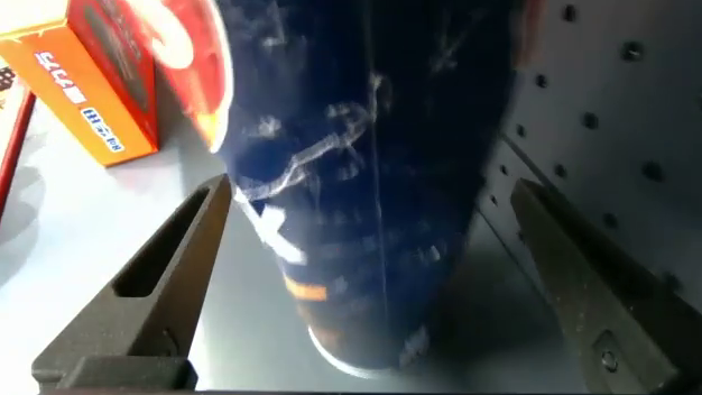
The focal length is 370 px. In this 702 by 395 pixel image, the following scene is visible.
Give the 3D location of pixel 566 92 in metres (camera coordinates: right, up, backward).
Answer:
(0.074, 0.036, -0.128)

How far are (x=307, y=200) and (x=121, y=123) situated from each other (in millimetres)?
226

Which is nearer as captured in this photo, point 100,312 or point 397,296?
point 100,312

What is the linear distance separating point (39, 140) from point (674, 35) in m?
0.389

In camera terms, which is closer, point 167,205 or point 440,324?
point 440,324

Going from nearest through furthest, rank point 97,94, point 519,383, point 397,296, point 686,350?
point 686,350 < point 397,296 < point 519,383 < point 97,94

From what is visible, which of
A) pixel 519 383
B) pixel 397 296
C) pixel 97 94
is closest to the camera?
pixel 397 296

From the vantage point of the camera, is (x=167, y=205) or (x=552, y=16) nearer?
(x=552, y=16)

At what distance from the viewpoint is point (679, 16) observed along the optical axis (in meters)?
0.090

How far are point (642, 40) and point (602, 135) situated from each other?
1.20 inches

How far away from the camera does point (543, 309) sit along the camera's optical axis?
0.176m

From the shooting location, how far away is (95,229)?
0.789 ft

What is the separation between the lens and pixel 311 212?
0.253 ft

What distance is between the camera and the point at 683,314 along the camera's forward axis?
7.2cm

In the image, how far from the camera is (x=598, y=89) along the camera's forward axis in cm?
11.6

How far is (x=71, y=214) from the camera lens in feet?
0.819

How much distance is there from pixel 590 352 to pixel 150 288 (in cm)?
10.1

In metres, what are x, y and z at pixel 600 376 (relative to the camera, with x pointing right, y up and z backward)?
(0.055, -0.039, -0.081)

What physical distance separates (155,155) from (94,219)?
0.060 m

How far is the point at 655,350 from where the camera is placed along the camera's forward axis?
6.7 centimetres

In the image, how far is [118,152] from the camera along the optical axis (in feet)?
0.848

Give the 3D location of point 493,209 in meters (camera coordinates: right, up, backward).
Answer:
(0.076, -0.006, -0.198)

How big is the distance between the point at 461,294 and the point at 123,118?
23.3cm
